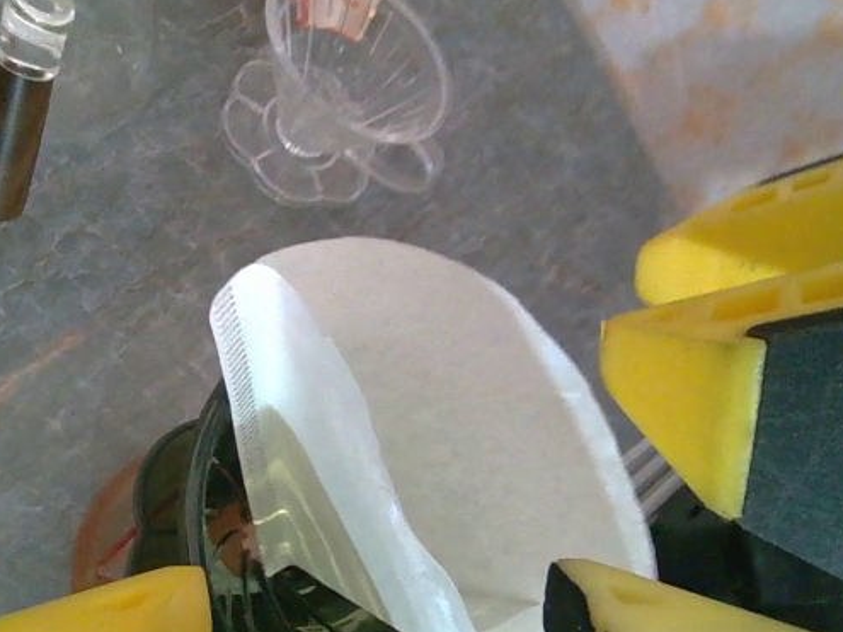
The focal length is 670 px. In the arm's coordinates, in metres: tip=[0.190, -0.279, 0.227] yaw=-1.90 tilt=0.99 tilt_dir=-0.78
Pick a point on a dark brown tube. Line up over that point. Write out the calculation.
Dark brown tube: at (14, 99)
Spot straight below the gripper: (225, 609)
Error right in the picture ≈ -0.063 m
Error up in the picture ≈ 0.169 m
Picture right, in the arm's axes = (cos(yaw), sin(yaw)) = (cos(-1.90), sin(-1.90)) = (-0.323, -0.946)
Picture up, in the arm's axes = (-sin(yaw), cos(yaw)) = (0.946, -0.323)
Move = error right × picture right + error up × picture up = -0.063 × (-0.323, -0.946) + 0.169 × (0.946, -0.323) = (0.180, 0.005) m
New position = tip + move = (0.190, -0.279) + (0.180, 0.005) = (0.370, -0.274) m
Length of the move = √(0.180² + 0.005²) = 0.180 m
Lined up before moving (within 0.02 m)? 0.180 ≥ 0.02, so no
